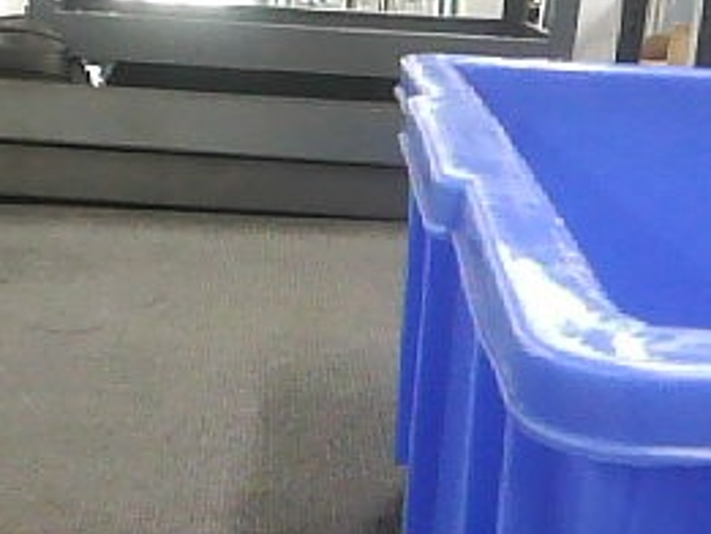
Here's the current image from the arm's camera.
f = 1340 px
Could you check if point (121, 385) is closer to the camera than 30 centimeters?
No.
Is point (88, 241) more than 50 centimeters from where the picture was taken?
Yes.
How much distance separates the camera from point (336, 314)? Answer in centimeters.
77.7 centimeters.
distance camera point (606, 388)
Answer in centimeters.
20.1 centimeters.
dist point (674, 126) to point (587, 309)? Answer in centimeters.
32.8 centimeters.
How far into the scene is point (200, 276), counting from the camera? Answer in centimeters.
83.1 centimeters.
